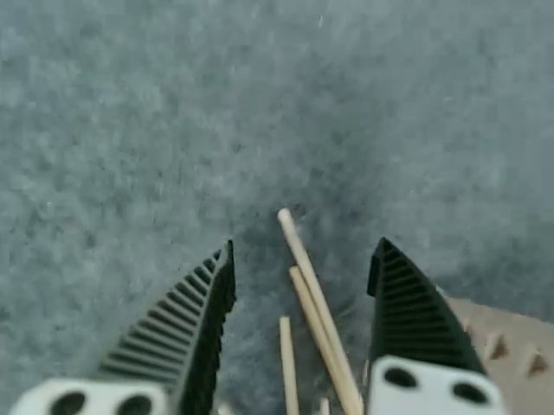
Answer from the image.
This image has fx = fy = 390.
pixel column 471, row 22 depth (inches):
9.0
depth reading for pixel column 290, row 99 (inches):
7.5
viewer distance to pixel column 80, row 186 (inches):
6.3
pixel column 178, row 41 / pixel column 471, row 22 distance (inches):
6.7
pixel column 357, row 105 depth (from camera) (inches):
8.0
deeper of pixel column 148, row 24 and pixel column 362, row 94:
pixel column 362, row 94
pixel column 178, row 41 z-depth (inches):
7.0
